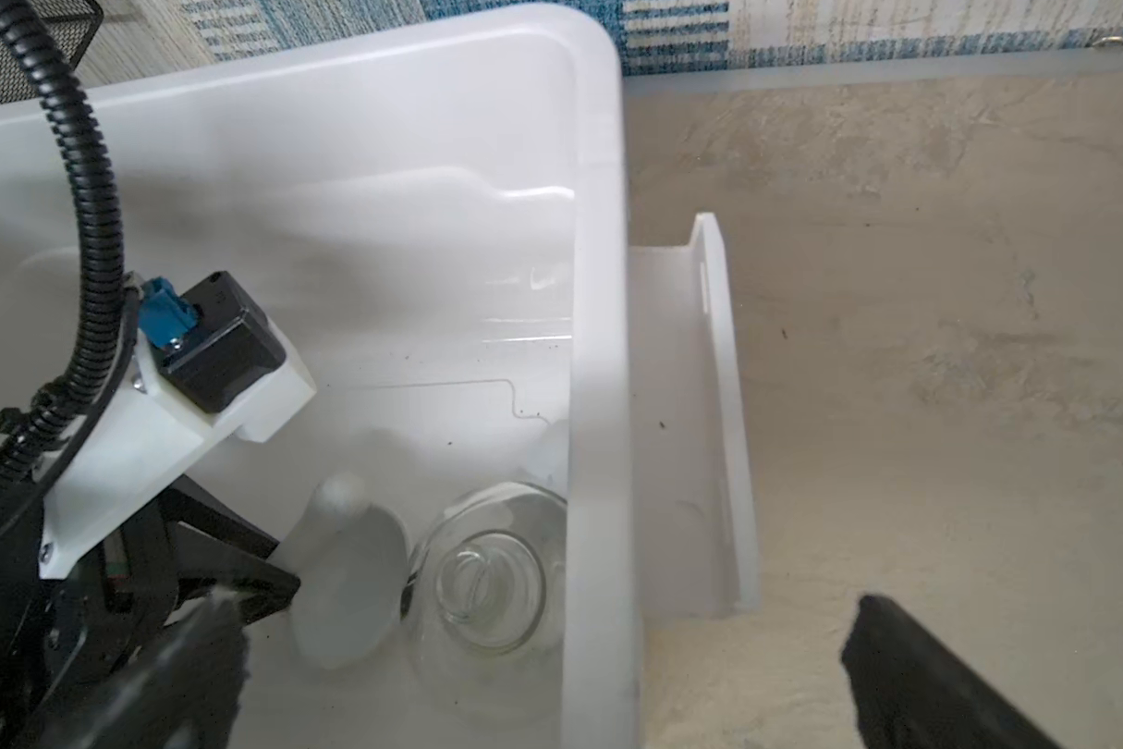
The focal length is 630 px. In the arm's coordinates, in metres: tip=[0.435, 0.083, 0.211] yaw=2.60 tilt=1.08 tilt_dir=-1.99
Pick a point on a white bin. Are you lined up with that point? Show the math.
White bin: at (393, 175)
Spot straight below the gripper: (568, 658)
Error right in the picture: about -0.074 m
Error up in the picture: about 0.164 m
Picture right, in the arm's axes = (cos(yaw), sin(yaw)) = (cos(2.60), sin(2.60)) = (-0.857, 0.516)
Picture up, in the arm's axes = (-sin(yaw), cos(yaw)) = (-0.516, -0.857)
Move = error right * picture right + error up * picture up = -0.074 * (-0.857, 0.516) + 0.164 * (-0.516, -0.857) = (-0.021, -0.179) m
Target = tip + move = (0.435, 0.083) + (-0.021, -0.179) = (0.414, -0.096) m
Distance to move = sqrt((-0.021)^2 + (-0.179)^2) = 0.180 m
Lined up (within 0.02 m)? 0.180 >= 0.02, so no
